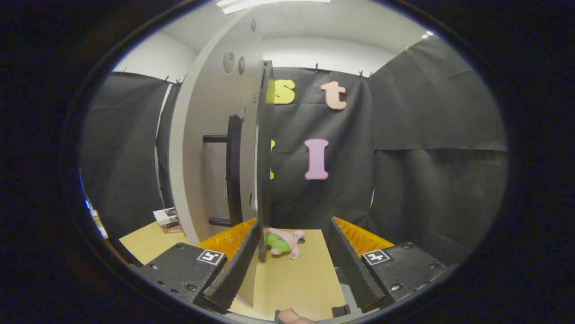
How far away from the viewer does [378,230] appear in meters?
0.853

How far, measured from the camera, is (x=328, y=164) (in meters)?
1.004

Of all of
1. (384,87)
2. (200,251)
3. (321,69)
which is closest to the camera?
(200,251)

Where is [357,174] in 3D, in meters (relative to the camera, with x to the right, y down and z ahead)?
(0.474, 0.058, 0.994)

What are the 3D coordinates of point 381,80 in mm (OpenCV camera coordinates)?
(647, -720, 728)

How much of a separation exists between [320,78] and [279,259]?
4.493 ft

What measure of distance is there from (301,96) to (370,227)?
4.100 ft

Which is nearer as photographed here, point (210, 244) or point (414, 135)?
point (210, 244)

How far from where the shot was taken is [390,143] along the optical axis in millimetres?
775

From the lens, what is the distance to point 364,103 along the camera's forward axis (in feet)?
3.049

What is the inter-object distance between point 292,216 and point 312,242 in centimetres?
35.7

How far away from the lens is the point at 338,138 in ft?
3.181

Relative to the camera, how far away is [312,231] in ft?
2.887

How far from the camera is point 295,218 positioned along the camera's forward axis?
1075mm

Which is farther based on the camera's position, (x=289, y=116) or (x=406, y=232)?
(x=289, y=116)

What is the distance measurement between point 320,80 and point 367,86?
0.395 metres

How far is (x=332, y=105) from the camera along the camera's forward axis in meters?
0.945
